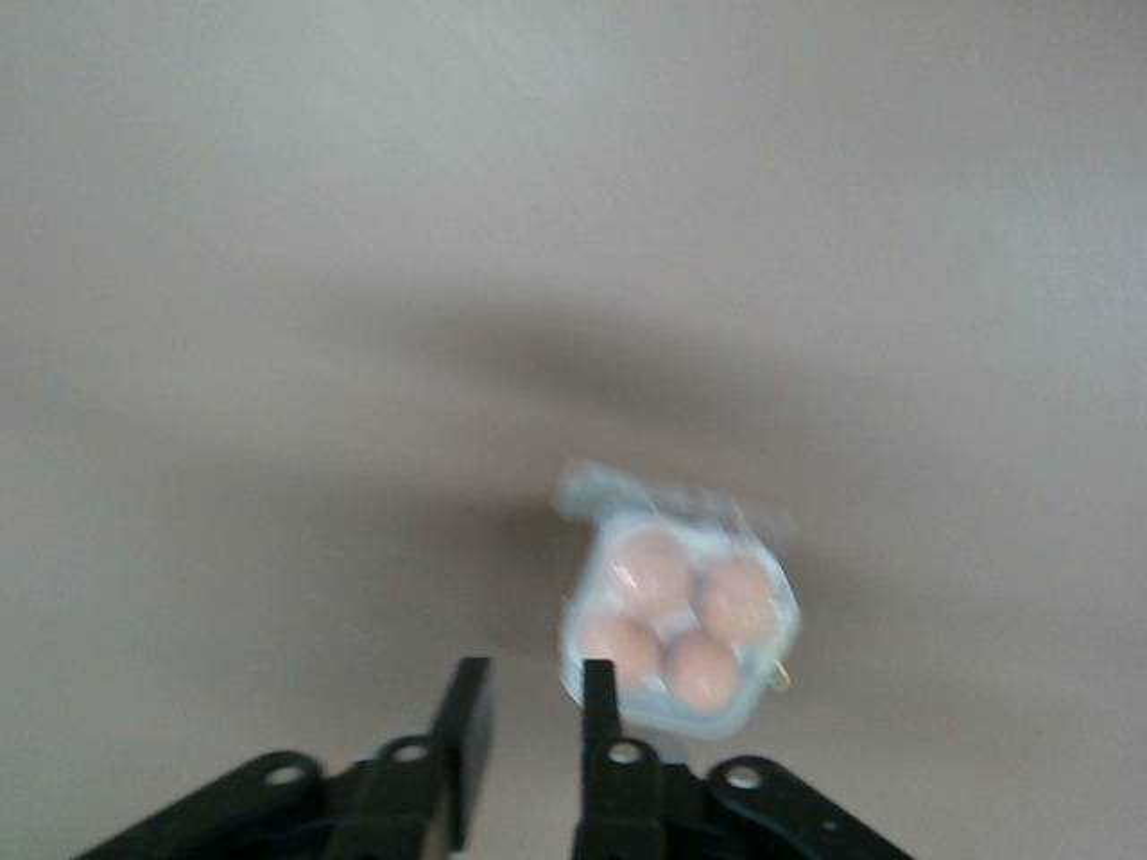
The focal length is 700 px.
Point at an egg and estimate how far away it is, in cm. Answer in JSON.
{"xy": [703, 672], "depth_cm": 35.5}
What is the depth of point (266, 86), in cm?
29.6
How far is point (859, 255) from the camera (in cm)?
34.4
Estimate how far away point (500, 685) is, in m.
0.410
